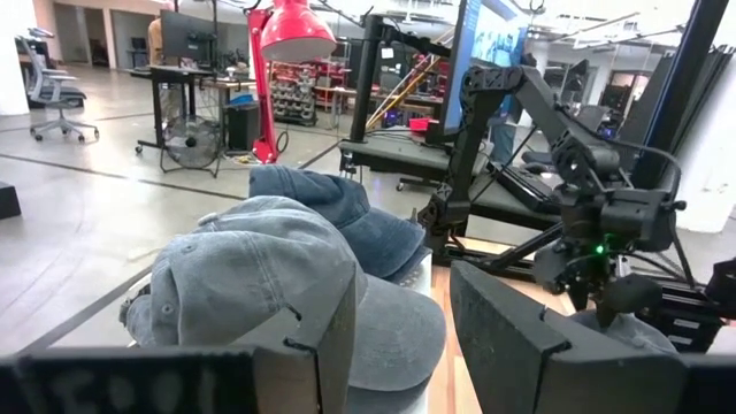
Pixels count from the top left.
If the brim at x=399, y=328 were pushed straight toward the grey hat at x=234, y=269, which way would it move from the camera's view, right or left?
left
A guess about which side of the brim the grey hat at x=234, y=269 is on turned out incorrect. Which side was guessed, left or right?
right
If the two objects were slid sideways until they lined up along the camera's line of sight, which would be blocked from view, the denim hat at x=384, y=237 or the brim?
the denim hat
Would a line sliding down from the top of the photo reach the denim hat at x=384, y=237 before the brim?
yes
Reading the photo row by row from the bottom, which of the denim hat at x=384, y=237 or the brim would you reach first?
the brim
